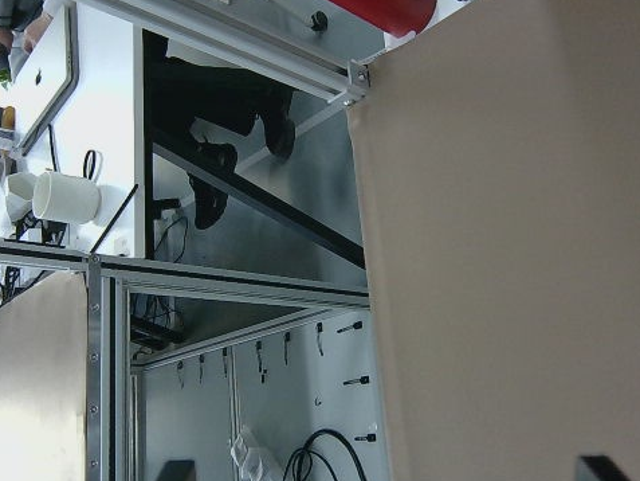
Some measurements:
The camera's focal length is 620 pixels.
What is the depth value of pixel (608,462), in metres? ~0.121 metres
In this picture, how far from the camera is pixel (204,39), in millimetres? ~510 millimetres
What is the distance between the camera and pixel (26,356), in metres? ~1.081 metres
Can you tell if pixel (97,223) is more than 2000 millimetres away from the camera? No
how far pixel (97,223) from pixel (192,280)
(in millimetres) ~218 millimetres
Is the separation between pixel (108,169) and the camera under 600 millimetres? No
